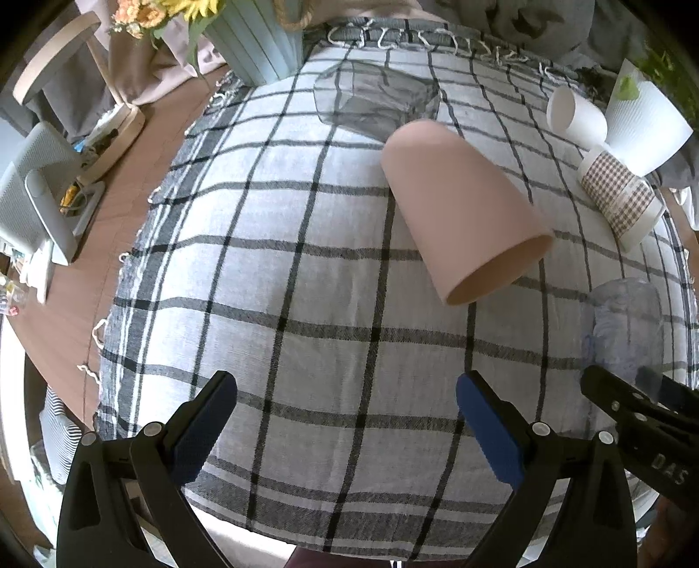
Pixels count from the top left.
Point (290, 195) is how far from the camera?

Approx. 0.199 m

Find the pink cup. Give the pixel, then the depth in meters.

(459, 209), 0.113 m

What's the depth to point (129, 327)?

Approx. 0.182 m

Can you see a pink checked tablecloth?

No

Estimate the camera's range to the checked tablecloth seen at (261, 261).

Approx. 0.184 m

